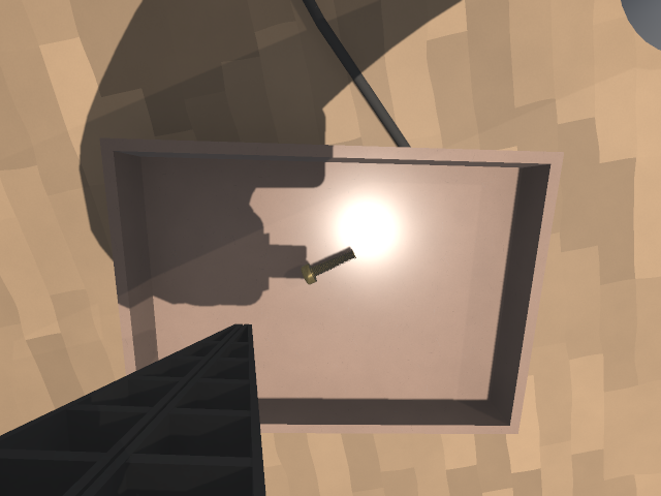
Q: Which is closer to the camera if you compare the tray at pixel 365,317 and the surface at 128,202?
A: surface at 128,202
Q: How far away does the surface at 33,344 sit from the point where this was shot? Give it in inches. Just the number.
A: 6.9
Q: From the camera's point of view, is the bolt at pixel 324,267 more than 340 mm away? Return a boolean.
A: false
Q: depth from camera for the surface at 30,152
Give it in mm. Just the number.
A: 156
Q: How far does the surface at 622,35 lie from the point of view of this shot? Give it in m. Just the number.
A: 0.153
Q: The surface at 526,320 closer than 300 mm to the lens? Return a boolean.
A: true
